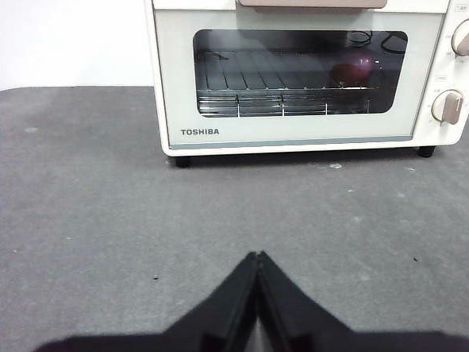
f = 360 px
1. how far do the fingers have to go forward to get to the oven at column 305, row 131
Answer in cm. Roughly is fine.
31 cm
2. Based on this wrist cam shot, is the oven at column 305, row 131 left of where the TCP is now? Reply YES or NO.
NO
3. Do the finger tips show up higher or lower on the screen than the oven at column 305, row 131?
lower
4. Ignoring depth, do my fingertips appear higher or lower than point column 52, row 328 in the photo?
higher
